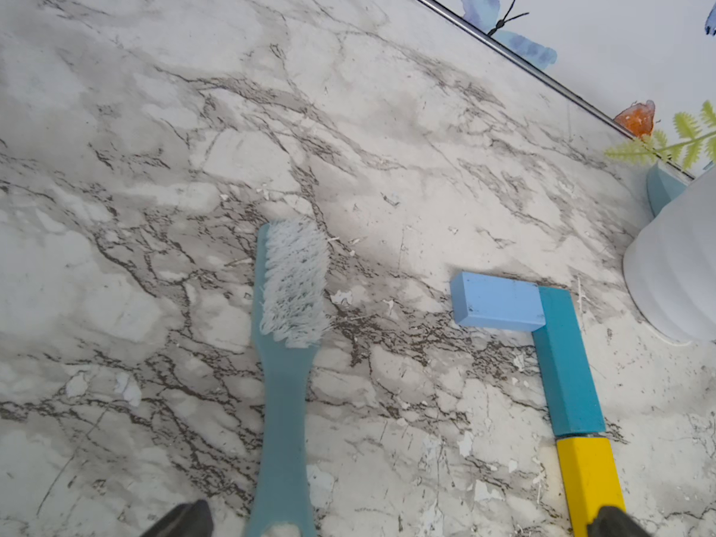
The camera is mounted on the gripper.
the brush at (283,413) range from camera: 18.6 centimetres
